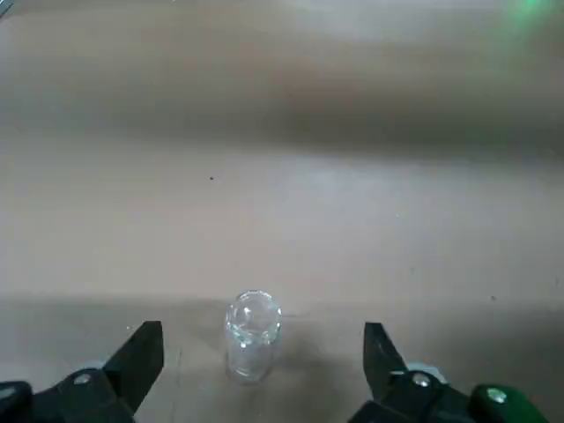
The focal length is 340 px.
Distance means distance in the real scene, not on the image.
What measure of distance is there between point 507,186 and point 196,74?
32.5 centimetres

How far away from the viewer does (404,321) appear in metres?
0.228

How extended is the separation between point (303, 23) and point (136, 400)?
46.2cm

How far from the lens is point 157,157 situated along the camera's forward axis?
0.290 metres

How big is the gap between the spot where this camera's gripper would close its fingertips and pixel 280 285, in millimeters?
79

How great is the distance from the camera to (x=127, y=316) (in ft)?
0.699

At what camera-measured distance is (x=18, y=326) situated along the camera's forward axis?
20.4 centimetres

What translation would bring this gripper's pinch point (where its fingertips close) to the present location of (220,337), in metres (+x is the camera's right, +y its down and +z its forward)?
(-0.031, 0.024, 0.056)

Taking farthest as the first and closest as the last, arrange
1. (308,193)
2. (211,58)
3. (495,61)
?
(495,61) > (211,58) > (308,193)

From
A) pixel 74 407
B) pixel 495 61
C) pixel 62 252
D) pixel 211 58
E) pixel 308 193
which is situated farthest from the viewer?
pixel 495 61

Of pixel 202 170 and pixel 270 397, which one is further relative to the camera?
pixel 202 170

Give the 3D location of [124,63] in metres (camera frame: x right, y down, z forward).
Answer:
(-0.168, -0.161, 0.359)

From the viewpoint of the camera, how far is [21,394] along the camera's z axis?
92mm

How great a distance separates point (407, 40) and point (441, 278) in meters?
0.342

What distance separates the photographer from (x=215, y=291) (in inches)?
8.98

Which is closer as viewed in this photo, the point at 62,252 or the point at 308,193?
the point at 62,252

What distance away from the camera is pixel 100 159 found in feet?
0.926

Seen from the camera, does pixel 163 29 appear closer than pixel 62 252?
No

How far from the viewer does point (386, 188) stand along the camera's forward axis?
0.965 feet

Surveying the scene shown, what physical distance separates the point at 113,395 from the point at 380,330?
90mm

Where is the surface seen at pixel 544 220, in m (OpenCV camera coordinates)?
(0.224, 0.004, 0.291)

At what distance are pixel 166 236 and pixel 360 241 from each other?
14.4cm

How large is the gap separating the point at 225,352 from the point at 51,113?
0.268m

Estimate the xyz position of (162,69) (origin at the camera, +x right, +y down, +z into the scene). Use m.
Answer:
(-0.128, -0.156, 0.360)

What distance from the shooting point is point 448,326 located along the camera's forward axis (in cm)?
22.9

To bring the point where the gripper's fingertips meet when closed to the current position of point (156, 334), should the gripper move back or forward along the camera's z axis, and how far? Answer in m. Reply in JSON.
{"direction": "back", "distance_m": 0.022}

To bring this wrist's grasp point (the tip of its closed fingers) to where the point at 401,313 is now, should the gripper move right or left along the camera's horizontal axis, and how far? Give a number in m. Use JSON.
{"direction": "right", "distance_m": 0.088}
